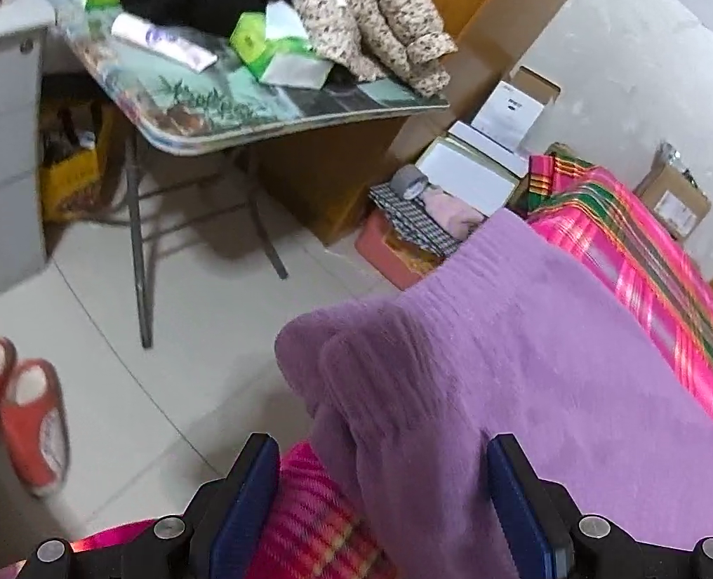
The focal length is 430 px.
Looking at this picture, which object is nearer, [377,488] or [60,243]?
[377,488]

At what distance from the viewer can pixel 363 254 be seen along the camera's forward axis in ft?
4.132

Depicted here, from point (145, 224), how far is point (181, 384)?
432 mm

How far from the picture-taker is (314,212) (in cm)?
119.9

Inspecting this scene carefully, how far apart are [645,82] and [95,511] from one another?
1707 millimetres

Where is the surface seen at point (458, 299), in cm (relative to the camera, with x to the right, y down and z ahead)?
(3.4, 0.3, 14.0)

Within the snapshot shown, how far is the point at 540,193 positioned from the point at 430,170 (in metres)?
0.619

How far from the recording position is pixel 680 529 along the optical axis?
12.8cm

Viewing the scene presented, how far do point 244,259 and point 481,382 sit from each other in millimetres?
1000

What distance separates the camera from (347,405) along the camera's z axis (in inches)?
4.19

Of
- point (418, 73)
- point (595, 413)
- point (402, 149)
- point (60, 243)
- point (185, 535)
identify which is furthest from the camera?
point (402, 149)

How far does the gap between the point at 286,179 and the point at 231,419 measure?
0.696 metres

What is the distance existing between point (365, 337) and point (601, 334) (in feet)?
0.404

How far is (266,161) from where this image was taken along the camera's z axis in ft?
3.994

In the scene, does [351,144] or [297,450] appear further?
[351,144]

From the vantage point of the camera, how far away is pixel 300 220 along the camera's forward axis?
48.95 inches

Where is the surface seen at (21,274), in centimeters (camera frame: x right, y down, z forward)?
(-72.9, -5.2, 73.4)

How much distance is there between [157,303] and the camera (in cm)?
88.1

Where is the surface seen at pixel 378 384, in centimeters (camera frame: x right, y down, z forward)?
(0.5, 2.4, 10.6)

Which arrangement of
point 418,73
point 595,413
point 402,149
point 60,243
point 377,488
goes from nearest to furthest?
point 377,488 → point 595,413 → point 418,73 → point 60,243 → point 402,149

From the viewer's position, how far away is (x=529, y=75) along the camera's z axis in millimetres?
1167

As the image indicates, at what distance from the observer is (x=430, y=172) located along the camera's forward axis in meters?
1.181

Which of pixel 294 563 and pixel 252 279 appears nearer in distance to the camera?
pixel 294 563
